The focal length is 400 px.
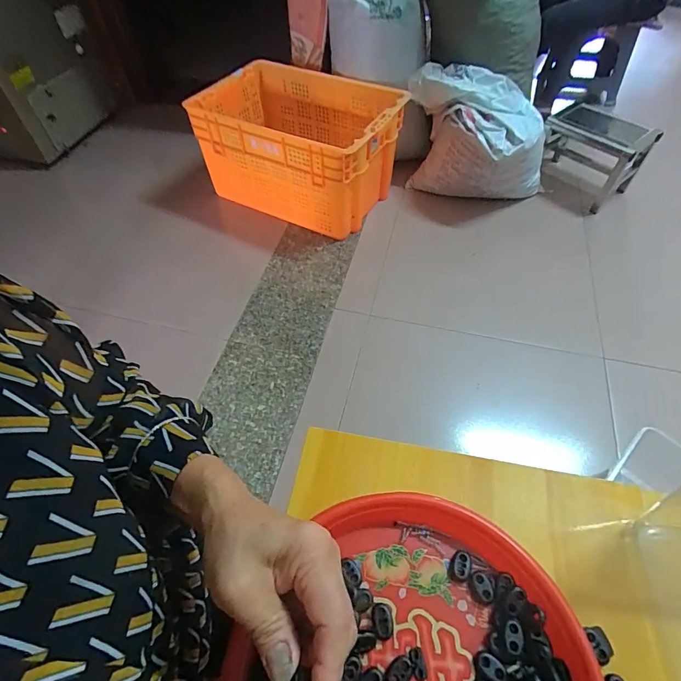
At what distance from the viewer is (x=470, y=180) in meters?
1.332

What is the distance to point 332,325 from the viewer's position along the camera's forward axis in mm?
1177

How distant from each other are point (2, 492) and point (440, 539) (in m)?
0.290

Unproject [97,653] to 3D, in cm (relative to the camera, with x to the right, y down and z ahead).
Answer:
(-12.3, 15.8, 20.3)

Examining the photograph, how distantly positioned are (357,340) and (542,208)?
88.3 cm

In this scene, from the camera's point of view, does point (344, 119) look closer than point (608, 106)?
Yes

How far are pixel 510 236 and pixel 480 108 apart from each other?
17.04 inches

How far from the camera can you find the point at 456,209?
1.455m

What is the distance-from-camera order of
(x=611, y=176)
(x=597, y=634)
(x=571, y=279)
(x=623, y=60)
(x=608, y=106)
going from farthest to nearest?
1. (x=608, y=106)
2. (x=623, y=60)
3. (x=611, y=176)
4. (x=571, y=279)
5. (x=597, y=634)

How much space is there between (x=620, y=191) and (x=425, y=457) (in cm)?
168.9

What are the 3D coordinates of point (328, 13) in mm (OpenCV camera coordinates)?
(-41, -1122, 1384)

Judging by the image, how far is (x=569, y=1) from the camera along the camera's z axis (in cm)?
173.0

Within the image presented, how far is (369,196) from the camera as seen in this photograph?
1.477m

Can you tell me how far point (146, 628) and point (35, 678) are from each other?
0.057 meters

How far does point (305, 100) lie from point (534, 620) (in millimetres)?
1623

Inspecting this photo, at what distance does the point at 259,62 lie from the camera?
148.0cm

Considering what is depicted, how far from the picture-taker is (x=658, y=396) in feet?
3.289

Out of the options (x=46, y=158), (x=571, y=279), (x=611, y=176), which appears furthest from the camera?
(x=46, y=158)

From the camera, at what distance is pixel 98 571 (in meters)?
0.212

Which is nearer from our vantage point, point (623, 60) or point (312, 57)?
point (312, 57)

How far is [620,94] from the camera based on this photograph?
1.999 metres

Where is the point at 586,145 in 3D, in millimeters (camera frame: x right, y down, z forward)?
(866, -688, 1417)

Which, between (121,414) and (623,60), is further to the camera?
(623,60)
